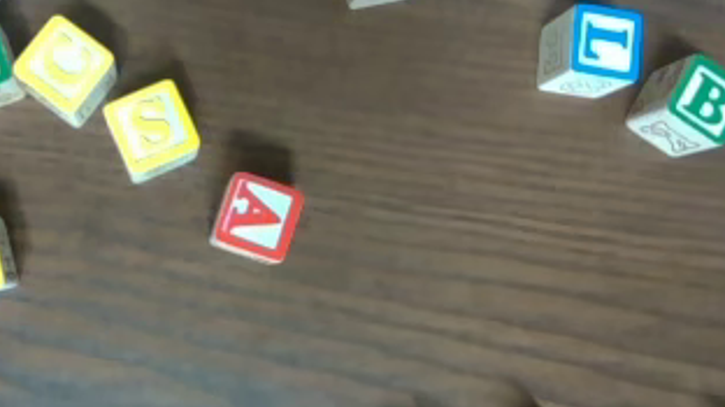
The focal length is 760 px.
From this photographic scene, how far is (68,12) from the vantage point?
1.020 ft

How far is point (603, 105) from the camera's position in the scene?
0.370m

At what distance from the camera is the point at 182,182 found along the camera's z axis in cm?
31.6

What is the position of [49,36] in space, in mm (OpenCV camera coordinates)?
(-121, -66, 279)

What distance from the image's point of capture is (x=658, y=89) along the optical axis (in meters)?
0.358

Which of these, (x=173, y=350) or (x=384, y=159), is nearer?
(x=173, y=350)

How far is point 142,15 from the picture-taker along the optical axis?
0.319 meters

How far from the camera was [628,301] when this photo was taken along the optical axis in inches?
14.31

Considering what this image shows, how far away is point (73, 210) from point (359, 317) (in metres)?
0.131

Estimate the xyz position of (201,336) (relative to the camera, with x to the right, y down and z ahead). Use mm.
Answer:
(-68, 56, 312)

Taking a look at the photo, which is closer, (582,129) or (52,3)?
(52,3)

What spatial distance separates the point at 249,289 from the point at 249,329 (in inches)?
0.66

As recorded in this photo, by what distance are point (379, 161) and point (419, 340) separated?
8.0 cm

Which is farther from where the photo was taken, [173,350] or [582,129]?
[582,129]

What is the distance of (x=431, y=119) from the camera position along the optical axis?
348 mm

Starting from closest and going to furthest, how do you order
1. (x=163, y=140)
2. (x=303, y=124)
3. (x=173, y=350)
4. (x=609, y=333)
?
(x=163, y=140), (x=173, y=350), (x=303, y=124), (x=609, y=333)

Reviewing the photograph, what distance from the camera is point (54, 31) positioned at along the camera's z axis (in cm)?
28.0

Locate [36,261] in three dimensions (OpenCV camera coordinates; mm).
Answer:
(-136, 24, 297)

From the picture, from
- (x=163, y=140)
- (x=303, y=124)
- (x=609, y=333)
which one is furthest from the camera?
(x=609, y=333)

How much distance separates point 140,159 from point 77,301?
0.223ft

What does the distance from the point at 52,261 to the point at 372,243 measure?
0.452 ft

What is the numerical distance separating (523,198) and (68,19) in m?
0.211

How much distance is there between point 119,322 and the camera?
0.997ft
